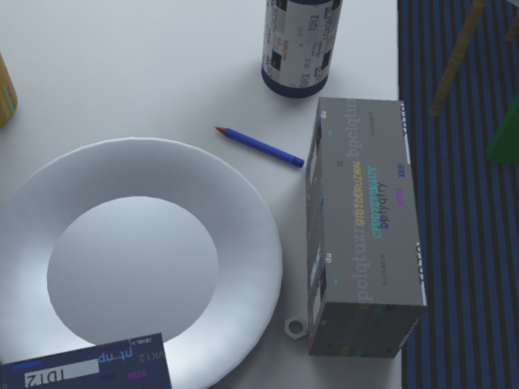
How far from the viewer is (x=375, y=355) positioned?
500 mm

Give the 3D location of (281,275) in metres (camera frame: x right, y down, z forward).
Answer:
(0.017, 0.060, 0.515)

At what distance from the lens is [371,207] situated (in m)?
0.46

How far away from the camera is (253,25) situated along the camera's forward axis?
67.8 cm

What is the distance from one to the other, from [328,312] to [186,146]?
208 millimetres

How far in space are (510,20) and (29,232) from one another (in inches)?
72.18

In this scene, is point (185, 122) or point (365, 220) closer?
point (365, 220)

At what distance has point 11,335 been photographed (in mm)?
485

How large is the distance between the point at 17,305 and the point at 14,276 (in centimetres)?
2.3

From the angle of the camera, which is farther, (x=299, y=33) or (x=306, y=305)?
(x=299, y=33)

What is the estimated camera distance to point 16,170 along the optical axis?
57.6 centimetres

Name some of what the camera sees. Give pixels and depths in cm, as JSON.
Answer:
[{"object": "plate", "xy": [139, 257], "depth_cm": 53.4}]

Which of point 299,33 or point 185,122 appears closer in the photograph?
point 299,33

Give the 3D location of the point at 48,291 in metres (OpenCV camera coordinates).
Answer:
(-0.157, 0.072, 0.516)

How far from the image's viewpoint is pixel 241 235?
1.773ft

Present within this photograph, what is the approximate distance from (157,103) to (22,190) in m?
0.15

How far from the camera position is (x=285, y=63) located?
1.954ft

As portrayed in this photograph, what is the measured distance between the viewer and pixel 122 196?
0.56m
